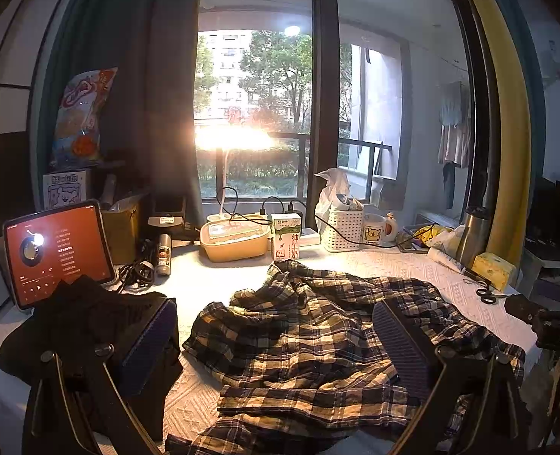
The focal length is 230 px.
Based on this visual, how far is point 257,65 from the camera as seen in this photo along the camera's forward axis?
63.5 cm

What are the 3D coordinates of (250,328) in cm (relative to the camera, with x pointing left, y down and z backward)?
(4.1, 14.2, -30.6)

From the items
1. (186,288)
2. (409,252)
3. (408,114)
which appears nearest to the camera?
(186,288)

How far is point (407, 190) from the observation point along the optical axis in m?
2.18

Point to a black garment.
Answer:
[76,317]

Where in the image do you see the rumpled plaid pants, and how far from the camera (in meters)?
(300, 340), 0.296 meters

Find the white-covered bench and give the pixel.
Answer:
[383,260]

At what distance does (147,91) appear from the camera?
43.6cm

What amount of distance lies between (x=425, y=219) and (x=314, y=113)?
6.653 feet

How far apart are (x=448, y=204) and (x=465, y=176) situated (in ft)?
1.17

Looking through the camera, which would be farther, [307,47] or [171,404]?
[307,47]

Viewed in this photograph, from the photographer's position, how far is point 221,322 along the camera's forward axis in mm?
286

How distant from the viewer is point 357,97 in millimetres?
2585

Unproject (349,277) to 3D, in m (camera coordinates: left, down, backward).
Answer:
(-0.130, 0.092, -0.414)

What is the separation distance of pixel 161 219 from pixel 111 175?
0.19m

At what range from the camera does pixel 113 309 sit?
286 millimetres

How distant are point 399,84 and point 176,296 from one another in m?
2.61

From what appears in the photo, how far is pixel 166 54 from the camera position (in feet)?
1.27

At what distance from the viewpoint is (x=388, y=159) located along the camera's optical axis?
7.383 ft

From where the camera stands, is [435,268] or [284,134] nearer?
[435,268]
